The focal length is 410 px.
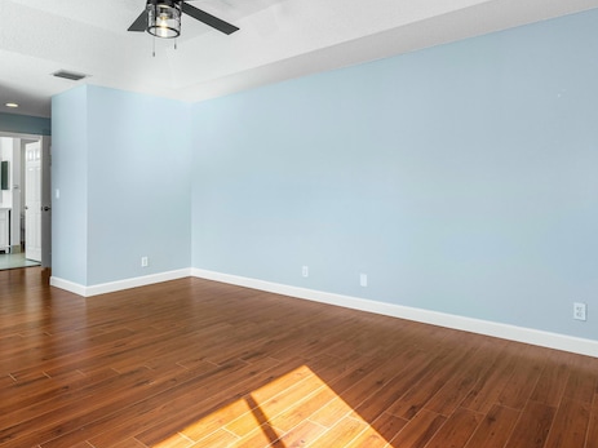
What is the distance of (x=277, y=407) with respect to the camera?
2.48 metres

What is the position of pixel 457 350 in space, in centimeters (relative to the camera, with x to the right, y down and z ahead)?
(130, 103, 336)

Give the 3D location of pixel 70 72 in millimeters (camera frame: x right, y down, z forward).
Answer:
(-2596, -1720, 4579)

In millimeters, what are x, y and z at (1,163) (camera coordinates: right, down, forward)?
(-6611, -1359, 9047)

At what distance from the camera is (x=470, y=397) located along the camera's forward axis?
103 inches

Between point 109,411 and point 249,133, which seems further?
point 249,133

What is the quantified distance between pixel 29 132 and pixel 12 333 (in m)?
4.46

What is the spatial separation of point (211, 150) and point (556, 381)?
484cm

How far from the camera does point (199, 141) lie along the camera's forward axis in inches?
239

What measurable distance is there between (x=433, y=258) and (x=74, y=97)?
482 cm

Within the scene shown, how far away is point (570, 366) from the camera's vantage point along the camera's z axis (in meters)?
3.06

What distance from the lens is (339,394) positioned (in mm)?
2652

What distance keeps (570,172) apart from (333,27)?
233cm

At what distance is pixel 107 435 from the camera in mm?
2183

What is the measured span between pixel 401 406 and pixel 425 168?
2.31 metres

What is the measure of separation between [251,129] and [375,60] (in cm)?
192

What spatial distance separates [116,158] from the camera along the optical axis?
5328mm

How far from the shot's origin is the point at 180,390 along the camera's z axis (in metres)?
2.70

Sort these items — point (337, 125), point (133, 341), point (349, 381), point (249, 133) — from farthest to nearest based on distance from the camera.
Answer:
point (249, 133) > point (337, 125) > point (133, 341) > point (349, 381)

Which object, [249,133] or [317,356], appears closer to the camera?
[317,356]

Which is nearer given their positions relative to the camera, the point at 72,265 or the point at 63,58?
the point at 63,58

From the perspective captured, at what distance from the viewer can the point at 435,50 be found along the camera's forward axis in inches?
152

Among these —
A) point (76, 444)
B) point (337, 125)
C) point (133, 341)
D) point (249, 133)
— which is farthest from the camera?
point (249, 133)
